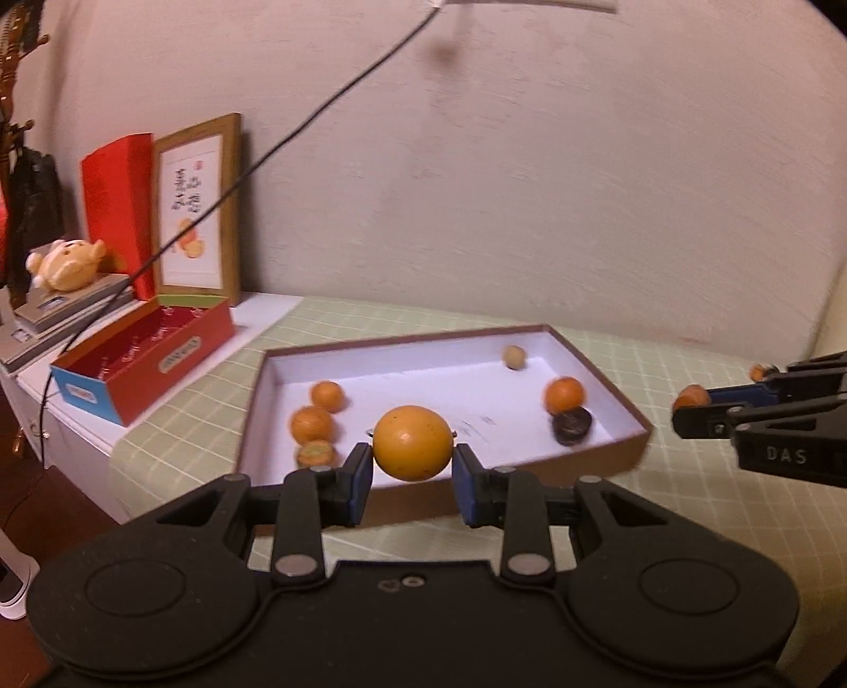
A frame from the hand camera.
Width across the round orange fruit at (413, 440), please.
A. 1.2 inches
B. 2.3 inches
Answer: A
What is the distance between the camera and the round orange fruit at (413, 440)?
A. 5.7 inches
B. 3.4 inches
Answer: A
